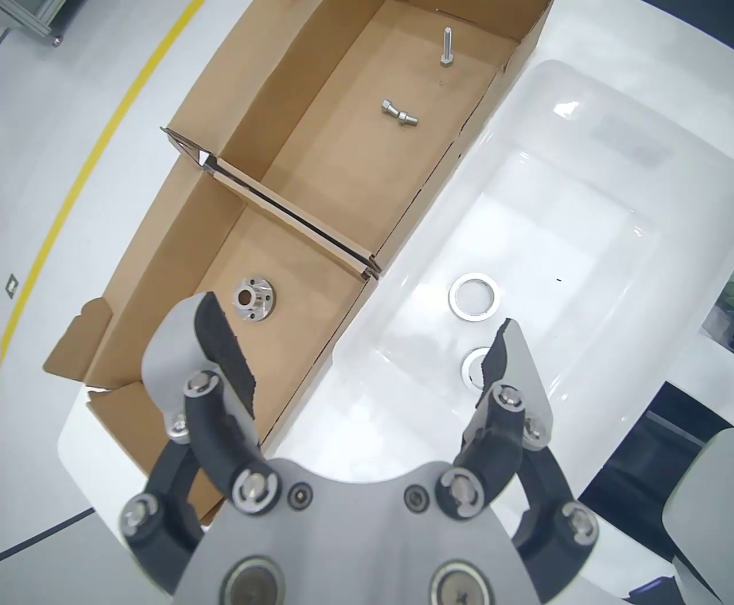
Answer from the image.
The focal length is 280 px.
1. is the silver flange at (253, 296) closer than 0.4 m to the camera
Yep
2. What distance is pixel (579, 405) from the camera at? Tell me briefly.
Seen from the camera, pixel (579, 405) lies at a depth of 25.8 cm.
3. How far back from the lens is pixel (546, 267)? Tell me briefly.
Looking through the camera, pixel (546, 267) is about 27.3 cm away.
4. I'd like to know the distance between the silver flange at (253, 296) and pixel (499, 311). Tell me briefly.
Measured point to point, the silver flange at (253, 296) and pixel (499, 311) are 27.1 cm apart.
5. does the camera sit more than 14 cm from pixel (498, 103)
Yep
